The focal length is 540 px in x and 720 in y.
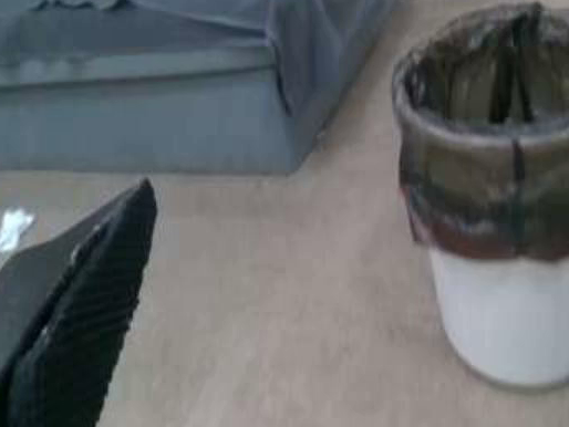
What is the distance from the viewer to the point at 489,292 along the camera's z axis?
55.3cm

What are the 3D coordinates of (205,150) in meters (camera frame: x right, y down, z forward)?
(-0.152, -0.092, 1.073)

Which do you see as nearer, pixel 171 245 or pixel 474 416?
pixel 474 416

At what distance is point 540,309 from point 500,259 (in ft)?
0.234

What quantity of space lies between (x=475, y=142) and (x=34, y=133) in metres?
1.072

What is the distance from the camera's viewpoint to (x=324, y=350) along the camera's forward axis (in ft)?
2.345

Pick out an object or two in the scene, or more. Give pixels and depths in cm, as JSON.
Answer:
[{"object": "trash bin", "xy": [516, 195], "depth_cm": 47.3}]

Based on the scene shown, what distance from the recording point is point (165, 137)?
3.593 feet

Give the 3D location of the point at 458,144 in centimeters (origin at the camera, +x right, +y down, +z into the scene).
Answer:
(15.8, -4.7, 47.7)

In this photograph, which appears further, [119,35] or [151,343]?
[119,35]

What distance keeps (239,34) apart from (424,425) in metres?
0.535

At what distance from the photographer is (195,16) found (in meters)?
0.906

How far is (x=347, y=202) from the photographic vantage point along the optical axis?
922 millimetres

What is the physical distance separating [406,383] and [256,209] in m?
0.412

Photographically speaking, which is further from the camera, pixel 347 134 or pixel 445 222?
pixel 347 134

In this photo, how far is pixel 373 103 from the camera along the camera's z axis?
1.160 metres

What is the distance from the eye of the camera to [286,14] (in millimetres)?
862

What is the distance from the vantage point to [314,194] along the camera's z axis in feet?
3.172
